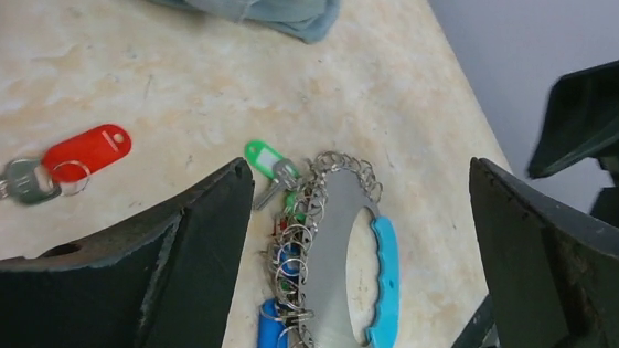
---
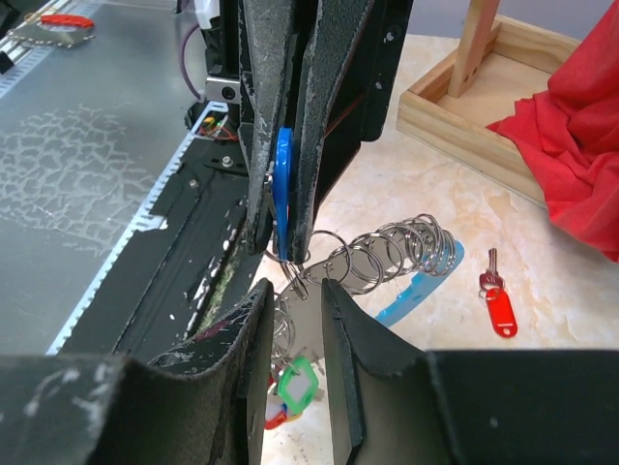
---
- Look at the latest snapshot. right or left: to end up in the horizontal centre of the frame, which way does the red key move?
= left
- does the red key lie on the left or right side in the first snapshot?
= left
